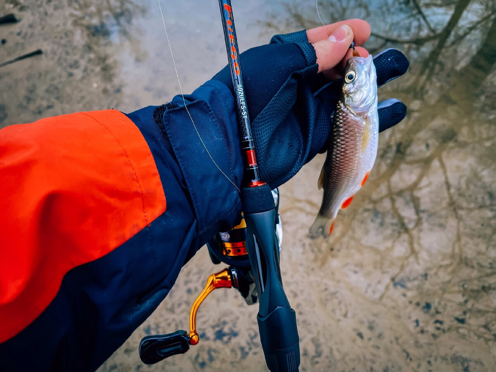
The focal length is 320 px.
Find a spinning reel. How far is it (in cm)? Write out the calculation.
Location: (221, 279)
Edge pixels: (153, 362), (277, 190)
Size in the image = √((277 - 153)² + (362 - 190)²) = 212 px
Physical size ≈ 18.0 cm
Depth = focal length · physical size / size in the image = 320 · 18.0 / 212 = 27.2 cm
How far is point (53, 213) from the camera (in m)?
0.170
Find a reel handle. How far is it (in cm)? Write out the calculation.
Location: (163, 346)
Edge pixels: (139, 353), (189, 338)
Size in the image = √((189 - 139)² + (353 - 338)²) = 52 px
Physical size ≈ 4.0 cm
Depth = focal length · physical size / size in the image = 320 · 4.0 / 52 = 24.6 cm
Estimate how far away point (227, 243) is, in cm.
27.1
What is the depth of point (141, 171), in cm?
19.7
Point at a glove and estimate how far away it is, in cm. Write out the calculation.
Location: (299, 101)
Edge pixels: (250, 118), (407, 63)
Size in the image = √((407 - 250)² + (118 - 63)²) = 166 px
Physical size ≈ 14.5 cm
Depth = focal length · physical size / size in the image = 320 · 14.5 / 166 = 28.0 cm
